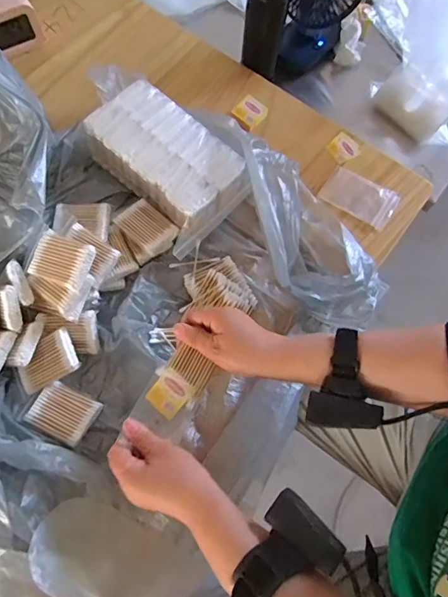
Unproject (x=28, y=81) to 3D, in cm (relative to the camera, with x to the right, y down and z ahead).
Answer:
(-32.7, -36.4, 74.0)

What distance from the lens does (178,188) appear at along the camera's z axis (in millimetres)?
582

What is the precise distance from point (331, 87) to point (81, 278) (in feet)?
2.090

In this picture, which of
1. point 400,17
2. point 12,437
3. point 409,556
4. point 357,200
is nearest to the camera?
point 409,556

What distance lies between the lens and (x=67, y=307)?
53.2 centimetres

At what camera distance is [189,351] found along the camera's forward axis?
503mm

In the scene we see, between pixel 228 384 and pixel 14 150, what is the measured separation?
0.418 m

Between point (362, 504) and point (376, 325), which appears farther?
point (376, 325)

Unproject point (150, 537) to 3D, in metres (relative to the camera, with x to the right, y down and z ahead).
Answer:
(-0.079, 0.258, 0.489)

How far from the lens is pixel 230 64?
0.758 m

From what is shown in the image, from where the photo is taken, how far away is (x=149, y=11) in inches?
31.08

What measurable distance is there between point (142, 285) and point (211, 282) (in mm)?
92

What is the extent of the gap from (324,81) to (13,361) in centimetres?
74.2

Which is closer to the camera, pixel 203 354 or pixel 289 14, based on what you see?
pixel 203 354

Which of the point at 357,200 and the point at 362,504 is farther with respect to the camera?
the point at 362,504

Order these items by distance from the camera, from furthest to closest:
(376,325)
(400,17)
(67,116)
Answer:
1. (376,325)
2. (400,17)
3. (67,116)

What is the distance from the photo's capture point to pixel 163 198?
1.941ft

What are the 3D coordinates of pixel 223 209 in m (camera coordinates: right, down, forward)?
(-0.001, -0.135, 0.668)

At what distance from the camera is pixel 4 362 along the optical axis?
20.99 inches

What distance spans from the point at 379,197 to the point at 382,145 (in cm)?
23.4

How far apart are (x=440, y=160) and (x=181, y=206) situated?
507 mm

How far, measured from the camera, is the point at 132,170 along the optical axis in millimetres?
597

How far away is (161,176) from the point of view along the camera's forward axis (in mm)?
587
